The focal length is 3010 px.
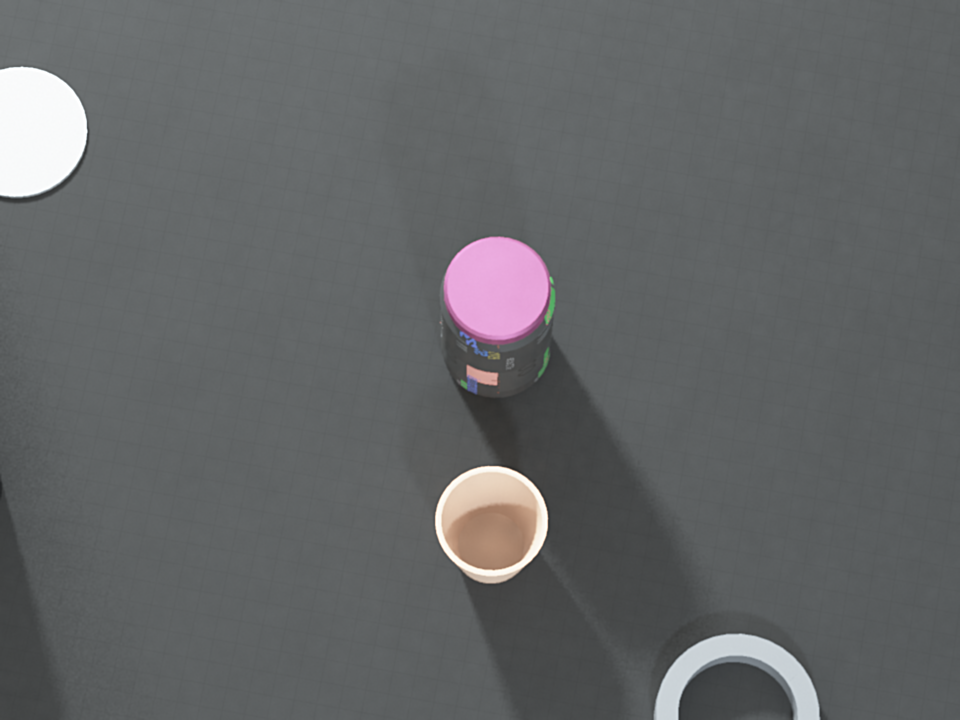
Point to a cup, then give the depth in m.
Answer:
(491, 523), 1.956 m

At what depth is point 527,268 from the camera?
1.86 m

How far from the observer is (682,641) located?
1.94m

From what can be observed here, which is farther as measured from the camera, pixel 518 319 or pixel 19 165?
pixel 19 165

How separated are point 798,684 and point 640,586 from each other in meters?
0.12

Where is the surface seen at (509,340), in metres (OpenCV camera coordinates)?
(0.018, -0.012, 1.859)

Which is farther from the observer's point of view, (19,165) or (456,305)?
(19,165)

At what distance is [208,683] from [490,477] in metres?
0.23

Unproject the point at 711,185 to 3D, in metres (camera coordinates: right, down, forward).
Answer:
(0.156, -0.117, 2.023)

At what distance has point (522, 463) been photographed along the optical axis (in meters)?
1.97

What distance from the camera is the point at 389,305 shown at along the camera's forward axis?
2.00 m

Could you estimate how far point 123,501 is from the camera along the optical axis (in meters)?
1.96

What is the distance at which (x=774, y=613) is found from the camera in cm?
194.4

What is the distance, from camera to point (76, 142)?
202.6cm

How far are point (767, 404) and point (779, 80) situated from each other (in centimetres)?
22.8

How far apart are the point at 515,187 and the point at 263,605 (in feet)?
1.08

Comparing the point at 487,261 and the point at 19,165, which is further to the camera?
the point at 19,165

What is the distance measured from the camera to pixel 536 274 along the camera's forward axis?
1.86 meters
